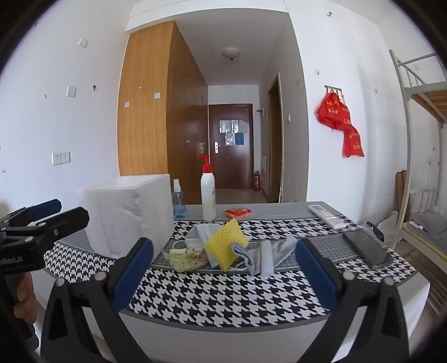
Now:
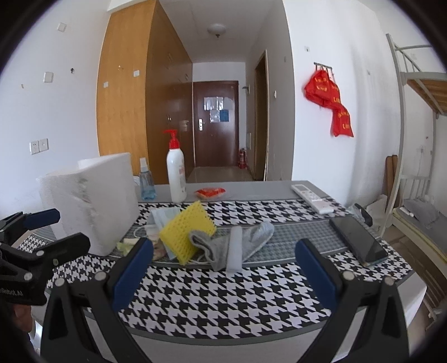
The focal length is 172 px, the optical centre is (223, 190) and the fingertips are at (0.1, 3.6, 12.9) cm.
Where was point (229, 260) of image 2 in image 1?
[263, 266]
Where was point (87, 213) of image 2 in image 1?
[137, 225]
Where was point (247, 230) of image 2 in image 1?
[275, 243]
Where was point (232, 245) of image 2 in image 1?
[263, 255]
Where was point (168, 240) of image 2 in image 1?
[214, 250]
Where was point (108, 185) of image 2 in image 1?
[155, 202]
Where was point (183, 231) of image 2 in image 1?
[224, 243]
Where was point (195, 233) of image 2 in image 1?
[235, 244]
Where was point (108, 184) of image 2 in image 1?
[154, 201]
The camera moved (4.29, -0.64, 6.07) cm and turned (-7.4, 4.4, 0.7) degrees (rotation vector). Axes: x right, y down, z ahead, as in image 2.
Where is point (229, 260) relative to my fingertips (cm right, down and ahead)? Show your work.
Match in image 1: (263, 266)
Lens distortion: too large to triangulate
Estimated depth ≈ 24.5 cm
Right of the camera ≈ 0.9 cm
Down from the camera ≈ 10.7 cm
From the fingertips = (right, down, depth) − fingertips = (0.9, 10.7, 24.5) − (0.1, 3.6, 12.9) = (0.8, 7.1, 11.6) cm
Between the fingers? no
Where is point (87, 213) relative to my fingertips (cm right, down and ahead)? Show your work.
Match in image 1: (137, 225)
Lens distortion: too large to triangulate
Estimated depth ≈ 21.0 cm
Right of the camera ≈ -22.1 cm
Down from the camera ≈ 3.8 cm
From the fingertips = (right, down, depth) − fingertips = (-22.1, 3.8, 21.0) − (0.1, 3.6, 12.9) = (-22.2, 0.2, 8.1) cm
Between the fingers? no
